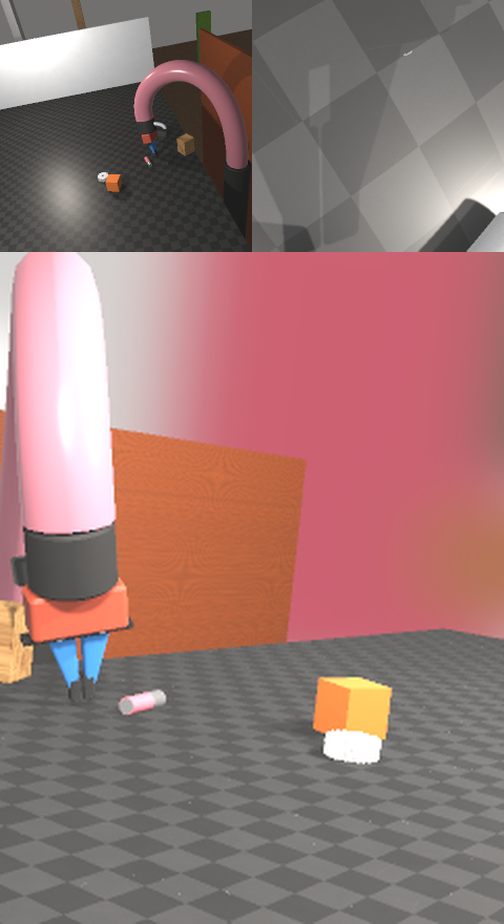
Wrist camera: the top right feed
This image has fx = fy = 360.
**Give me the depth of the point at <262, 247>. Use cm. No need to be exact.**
I'd estimate 9cm.

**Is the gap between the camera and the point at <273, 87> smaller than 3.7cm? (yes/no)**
No.

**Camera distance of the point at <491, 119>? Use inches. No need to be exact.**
It's 5in away.

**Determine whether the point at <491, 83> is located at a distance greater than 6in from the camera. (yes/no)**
No.

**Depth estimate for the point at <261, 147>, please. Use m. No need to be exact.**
I'd estimate 0.09m.

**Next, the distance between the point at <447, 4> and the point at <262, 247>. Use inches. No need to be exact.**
About 4in apart.

